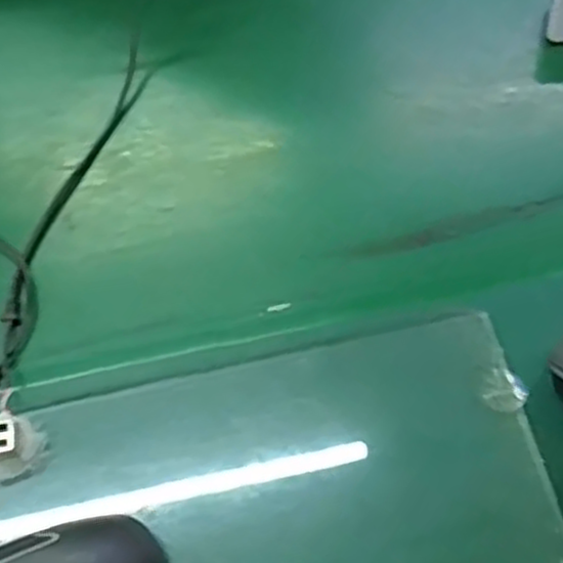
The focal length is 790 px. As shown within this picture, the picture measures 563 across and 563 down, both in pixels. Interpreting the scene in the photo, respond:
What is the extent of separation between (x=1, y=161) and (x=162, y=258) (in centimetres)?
14.7

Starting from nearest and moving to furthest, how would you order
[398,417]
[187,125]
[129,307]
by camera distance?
[398,417], [129,307], [187,125]

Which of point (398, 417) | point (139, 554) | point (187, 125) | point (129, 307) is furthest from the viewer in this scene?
point (187, 125)

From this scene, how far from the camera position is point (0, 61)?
0.61 m

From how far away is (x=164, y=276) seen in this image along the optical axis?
1.624ft

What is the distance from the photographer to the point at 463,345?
426 mm

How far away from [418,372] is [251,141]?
0.757 feet

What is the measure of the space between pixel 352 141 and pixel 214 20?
135mm

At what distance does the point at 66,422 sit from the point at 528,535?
0.25 meters

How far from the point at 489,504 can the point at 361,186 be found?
10.28 inches

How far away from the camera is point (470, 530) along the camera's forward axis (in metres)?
0.39

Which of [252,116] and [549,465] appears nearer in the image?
[549,465]

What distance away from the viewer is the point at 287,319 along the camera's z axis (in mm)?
466

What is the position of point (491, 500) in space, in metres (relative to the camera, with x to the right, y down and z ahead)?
(0.107, 0.111, 0.392)

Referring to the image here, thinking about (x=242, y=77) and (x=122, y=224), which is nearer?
(x=122, y=224)

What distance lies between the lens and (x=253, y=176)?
557 millimetres

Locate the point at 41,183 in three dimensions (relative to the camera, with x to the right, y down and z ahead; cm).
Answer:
(-15.8, -6.4, 53.9)

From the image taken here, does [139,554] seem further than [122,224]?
No

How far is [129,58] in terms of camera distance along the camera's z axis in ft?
1.91

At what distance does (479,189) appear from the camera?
0.57m

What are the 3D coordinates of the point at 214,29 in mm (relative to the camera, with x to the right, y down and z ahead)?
(-49, -185, 603)

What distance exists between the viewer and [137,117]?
0.57 meters

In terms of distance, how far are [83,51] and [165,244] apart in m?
0.18
